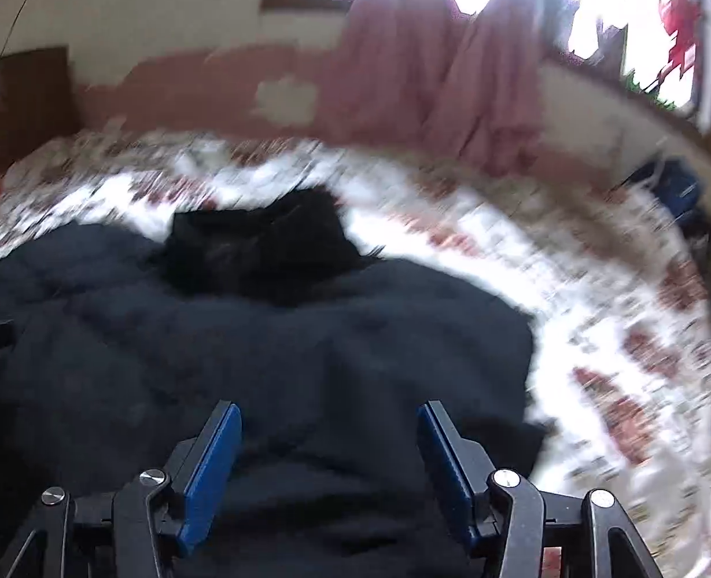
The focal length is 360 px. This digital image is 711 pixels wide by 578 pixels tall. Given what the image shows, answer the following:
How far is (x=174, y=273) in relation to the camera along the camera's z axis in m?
0.344

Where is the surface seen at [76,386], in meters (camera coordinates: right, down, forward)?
(-0.156, 0.052, 0.150)

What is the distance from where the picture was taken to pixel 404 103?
3.118 feet

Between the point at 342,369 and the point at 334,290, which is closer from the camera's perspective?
the point at 342,369

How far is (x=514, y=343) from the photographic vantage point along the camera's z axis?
220 millimetres

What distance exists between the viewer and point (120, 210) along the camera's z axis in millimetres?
437

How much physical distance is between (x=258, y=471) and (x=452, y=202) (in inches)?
25.92

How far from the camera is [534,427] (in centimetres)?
18.8

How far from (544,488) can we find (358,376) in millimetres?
150

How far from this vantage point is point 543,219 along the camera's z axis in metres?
0.798

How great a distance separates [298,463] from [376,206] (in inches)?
24.03

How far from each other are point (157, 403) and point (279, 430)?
66 mm

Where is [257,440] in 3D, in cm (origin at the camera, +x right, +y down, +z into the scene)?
(-4.9, 7.6, 16.4)

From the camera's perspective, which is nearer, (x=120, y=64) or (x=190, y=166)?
(x=190, y=166)

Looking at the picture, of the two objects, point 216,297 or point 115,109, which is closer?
point 216,297

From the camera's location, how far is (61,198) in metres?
0.677

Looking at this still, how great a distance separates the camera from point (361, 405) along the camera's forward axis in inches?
7.09

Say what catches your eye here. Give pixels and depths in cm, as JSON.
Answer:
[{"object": "bedspread", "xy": [612, 332], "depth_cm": 51.6}, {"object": "jacket", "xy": [265, 355], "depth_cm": 20.0}]
